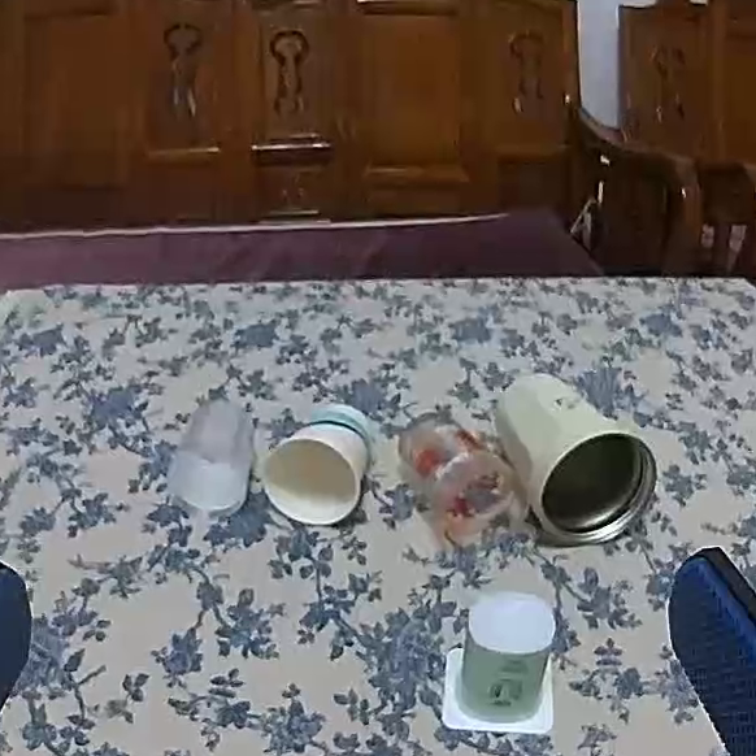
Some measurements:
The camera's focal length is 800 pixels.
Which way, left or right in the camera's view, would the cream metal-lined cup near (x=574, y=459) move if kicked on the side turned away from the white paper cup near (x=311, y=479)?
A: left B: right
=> A
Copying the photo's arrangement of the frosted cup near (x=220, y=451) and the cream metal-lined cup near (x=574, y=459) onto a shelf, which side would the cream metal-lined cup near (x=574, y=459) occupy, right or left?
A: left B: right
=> B
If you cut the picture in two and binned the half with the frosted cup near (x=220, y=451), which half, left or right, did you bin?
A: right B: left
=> B
